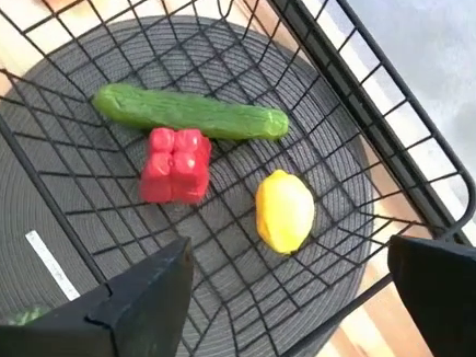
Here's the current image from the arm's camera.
Operator: Compute the x-y correction (tool frame, no approach) needed to point the gripper at the cucumber at [144, 108].
Robot: Left by 10.8 centimetres and up by 1.5 centimetres.
Operator: For alignment with the red pepper at [176, 169], would you move the gripper left or right?
Robot: Left.
Operator: camera to the cucumber at [144, 108] distance pls
Robot: 30.0 centimetres.
